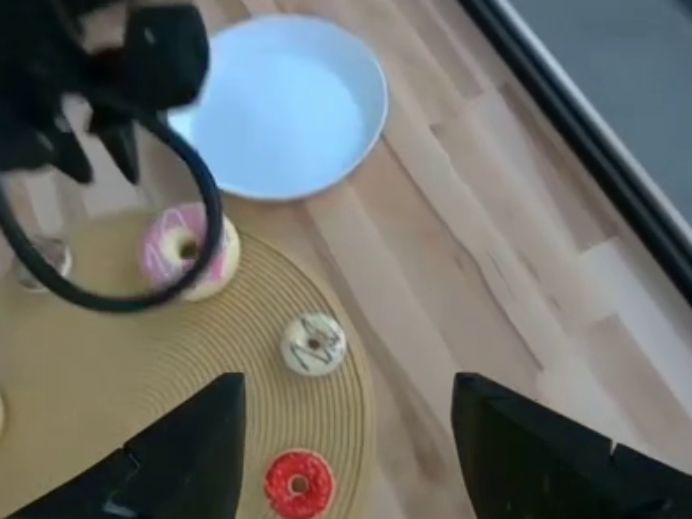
### How wide is the pale donut at x=315, y=343 from the gripper's point of view in centimetres? Number only.
5.0

### What's the distance from my viewpoint to the pale donut at x=315, y=343 in centimetres? Number only.
44.5

### Find the real distance, not the image one, between the pale donut at x=315, y=343 and the pink donut at x=173, y=237. Measure in centimetres. Number only.
14.4

### How far away from the viewer does the pink donut at x=173, y=237 sit in centimetres? Number only.
46.8

### please estimate depth for the white plate at x=286, y=115
Measure in centimetres. Number only.
52.9

